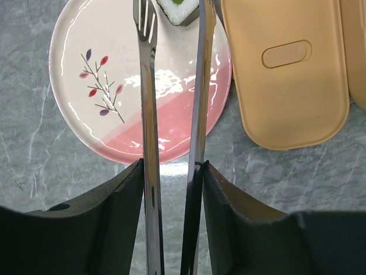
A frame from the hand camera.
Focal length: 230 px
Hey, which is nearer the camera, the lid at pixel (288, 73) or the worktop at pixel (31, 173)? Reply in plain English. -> Measured from the camera, the closer of the lid at pixel (288, 73) and the worktop at pixel (31, 173) is the lid.
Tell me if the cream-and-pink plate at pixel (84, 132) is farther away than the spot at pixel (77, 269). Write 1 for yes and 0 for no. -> 1
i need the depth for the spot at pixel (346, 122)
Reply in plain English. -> The spot at pixel (346, 122) is at a depth of 0.232 metres.
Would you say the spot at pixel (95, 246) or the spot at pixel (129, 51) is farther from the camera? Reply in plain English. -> Checking the spot at pixel (95, 246) against the spot at pixel (129, 51), the farther from the camera turns out to be the spot at pixel (129, 51).
